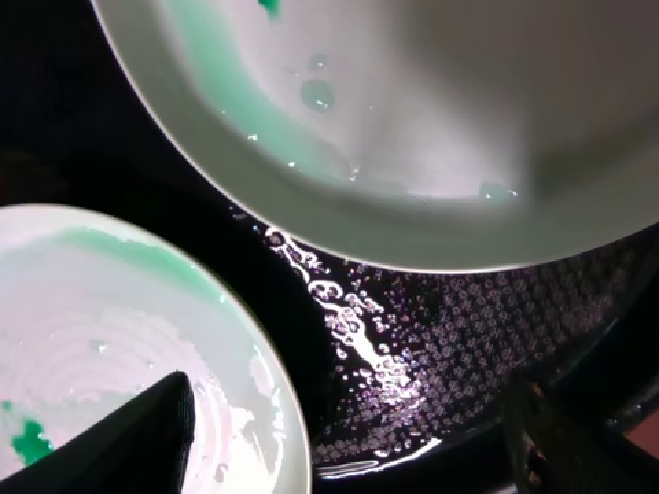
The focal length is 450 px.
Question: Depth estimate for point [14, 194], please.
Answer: Roughly 7.0 in.

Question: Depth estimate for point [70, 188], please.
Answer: Roughly 6.7 in.

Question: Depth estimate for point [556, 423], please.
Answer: Roughly 2.8 in.

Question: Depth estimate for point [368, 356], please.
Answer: Roughly 6.6 in.

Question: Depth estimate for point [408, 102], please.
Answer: Roughly 5.2 in.

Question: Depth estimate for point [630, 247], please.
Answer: Roughly 5.3 in.

